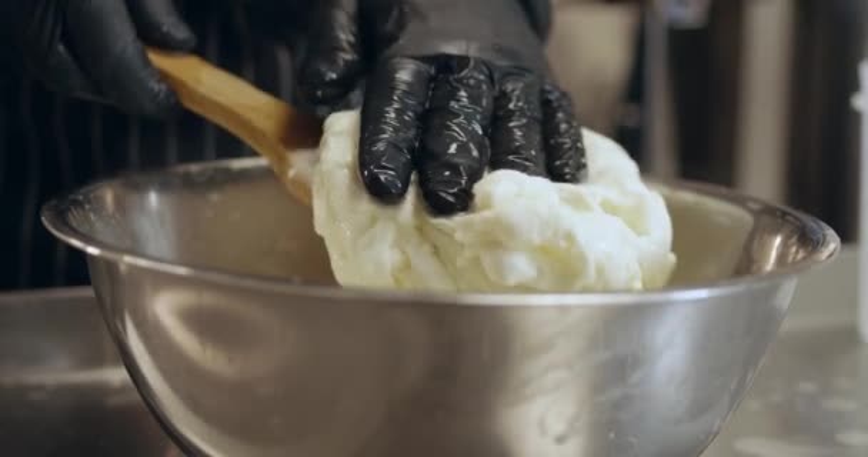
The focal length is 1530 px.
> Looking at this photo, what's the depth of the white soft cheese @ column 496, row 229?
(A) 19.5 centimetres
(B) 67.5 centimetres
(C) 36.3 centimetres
(B) 67.5 centimetres
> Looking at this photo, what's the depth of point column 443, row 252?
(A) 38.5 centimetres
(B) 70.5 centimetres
(B) 70.5 centimetres
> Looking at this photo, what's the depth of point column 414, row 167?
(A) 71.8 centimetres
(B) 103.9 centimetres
(A) 71.8 centimetres
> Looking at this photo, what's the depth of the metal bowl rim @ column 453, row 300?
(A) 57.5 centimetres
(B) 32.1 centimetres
(A) 57.5 centimetres
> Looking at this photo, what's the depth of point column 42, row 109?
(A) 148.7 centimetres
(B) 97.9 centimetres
(B) 97.9 centimetres
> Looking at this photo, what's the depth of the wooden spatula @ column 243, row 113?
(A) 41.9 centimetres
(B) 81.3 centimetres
(B) 81.3 centimetres
